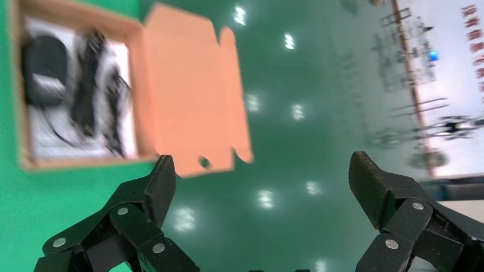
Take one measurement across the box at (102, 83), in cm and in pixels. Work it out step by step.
True size ≈ 39.2 cm
Edge pixels: (15, 80), (241, 89)
Size in the image = √((241 - 15)² + (89 - 80)²) = 226 px
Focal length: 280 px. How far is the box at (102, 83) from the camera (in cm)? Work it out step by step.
Distance = focal length × true size / size in the image = 280 × 39.2 / 226 = 48.6 cm
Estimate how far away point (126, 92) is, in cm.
50.2
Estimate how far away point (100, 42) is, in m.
0.481
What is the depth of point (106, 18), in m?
0.447
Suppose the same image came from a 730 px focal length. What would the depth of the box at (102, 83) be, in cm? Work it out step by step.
Distance = focal length × true size / size in the image = 730 × 39.2 / 226 = 126.6 cm
